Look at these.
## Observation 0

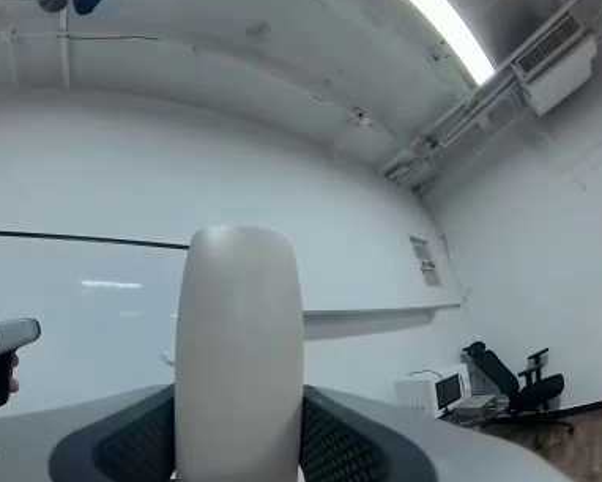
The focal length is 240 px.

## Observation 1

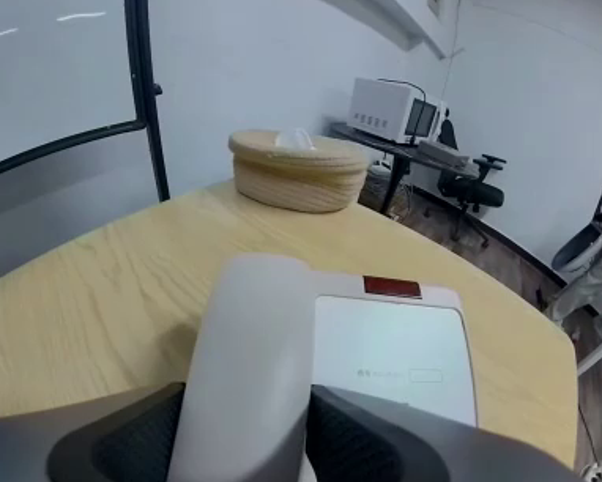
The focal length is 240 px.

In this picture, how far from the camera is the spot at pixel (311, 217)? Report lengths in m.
about 0.36 metres
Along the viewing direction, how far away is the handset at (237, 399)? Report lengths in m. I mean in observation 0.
about 0.07 metres
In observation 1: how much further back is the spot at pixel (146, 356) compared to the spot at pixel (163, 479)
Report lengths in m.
about 0.10 metres
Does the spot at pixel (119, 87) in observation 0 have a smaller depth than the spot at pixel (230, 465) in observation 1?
no
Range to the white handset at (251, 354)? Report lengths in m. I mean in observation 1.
about 0.08 metres
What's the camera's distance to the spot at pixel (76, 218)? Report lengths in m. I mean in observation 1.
about 0.54 metres
